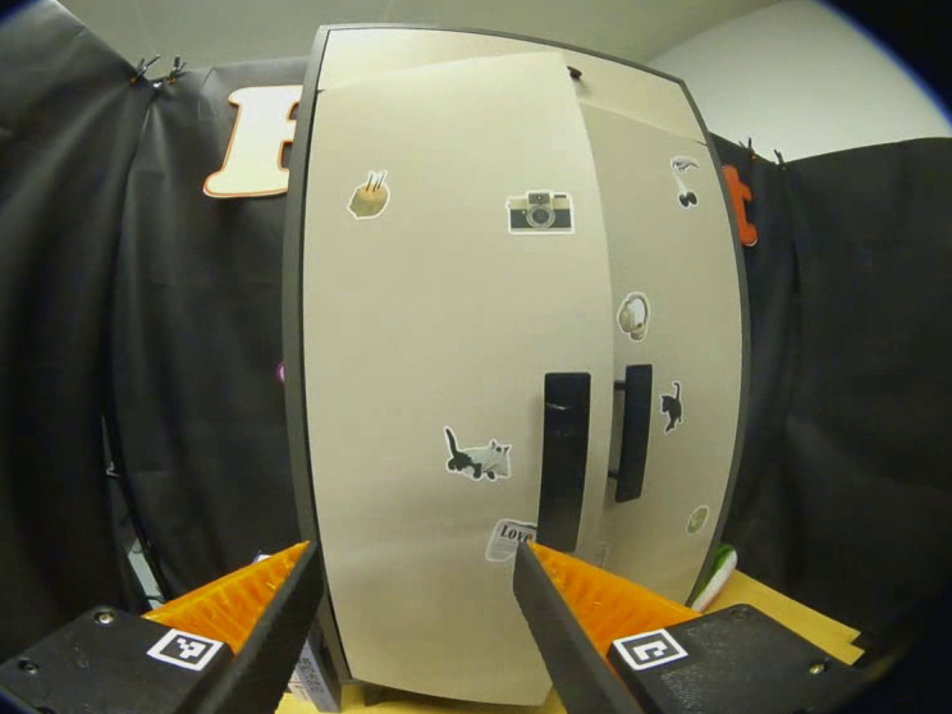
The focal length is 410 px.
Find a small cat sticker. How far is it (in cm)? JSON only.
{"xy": [476, 462], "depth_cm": 29.3}
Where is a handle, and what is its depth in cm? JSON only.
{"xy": [641, 379], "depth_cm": 26.1}
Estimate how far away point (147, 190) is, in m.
0.586
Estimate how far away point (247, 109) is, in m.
0.602
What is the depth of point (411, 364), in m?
0.302
